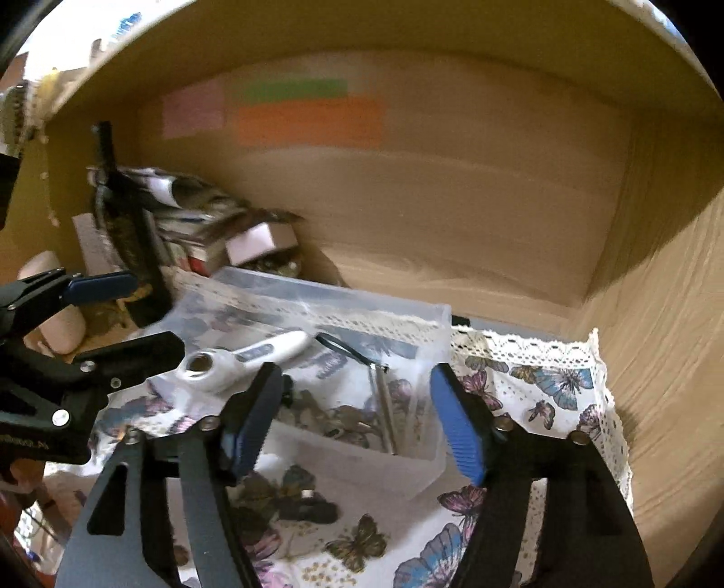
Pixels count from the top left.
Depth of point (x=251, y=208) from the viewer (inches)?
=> Approx. 15.1 in.
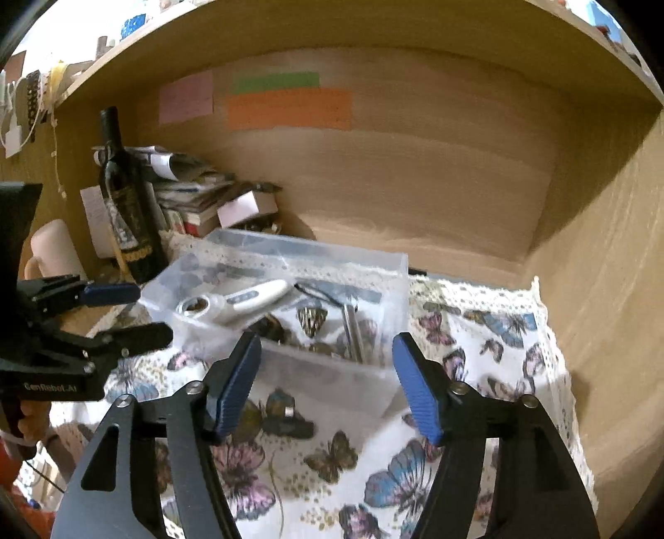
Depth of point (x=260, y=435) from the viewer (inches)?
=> Approx. 7.2 in.
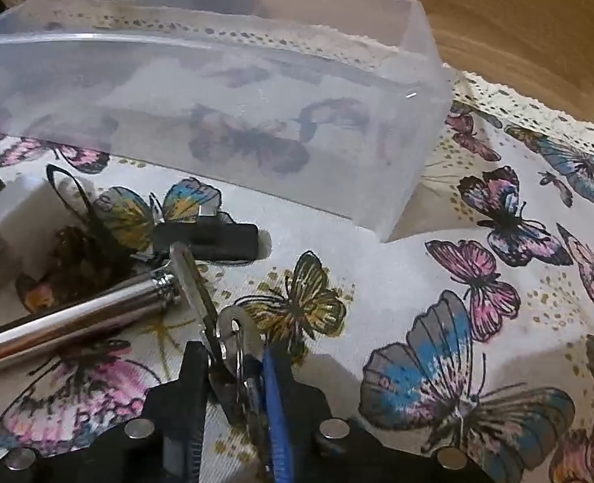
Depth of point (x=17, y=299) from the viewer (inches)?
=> Approx. 5.0 in.
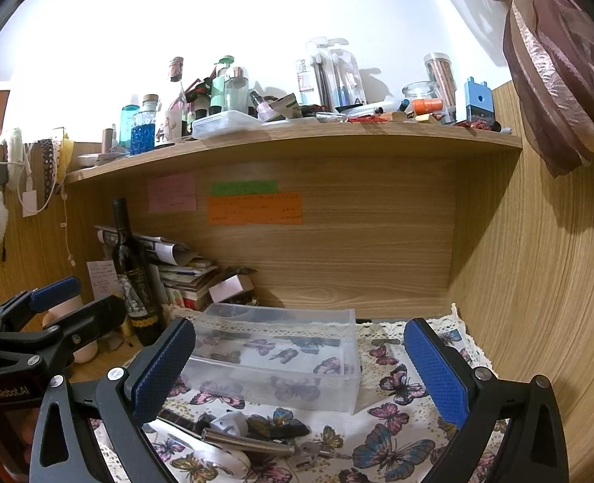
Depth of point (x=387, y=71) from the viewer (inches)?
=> Approx. 15.9 in.
